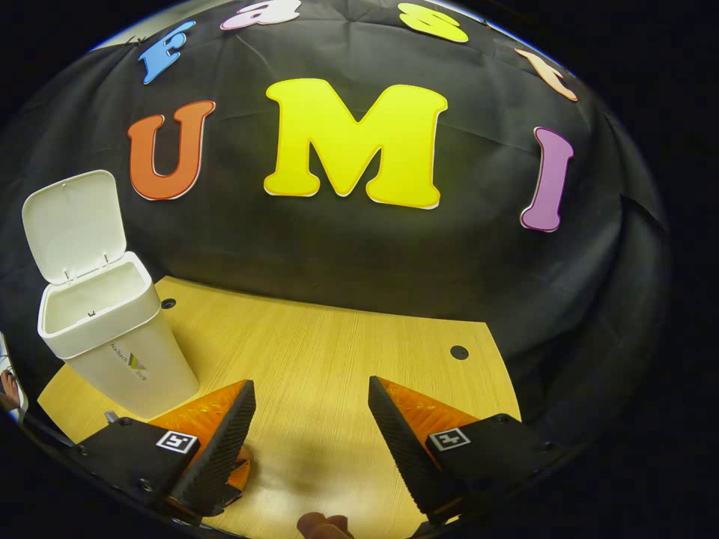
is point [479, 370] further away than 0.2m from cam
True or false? True.
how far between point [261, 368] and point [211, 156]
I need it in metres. About 0.556m, straight-line.
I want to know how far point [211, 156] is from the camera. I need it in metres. It's roughly 0.421m from the lens.
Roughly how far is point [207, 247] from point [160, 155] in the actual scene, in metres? About 0.339m, straight-line.
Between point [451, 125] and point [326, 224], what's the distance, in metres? Roughly 0.376m.
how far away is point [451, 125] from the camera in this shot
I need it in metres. It's roughly 0.386m from the lens.
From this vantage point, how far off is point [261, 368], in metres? Approximately 0.434m.
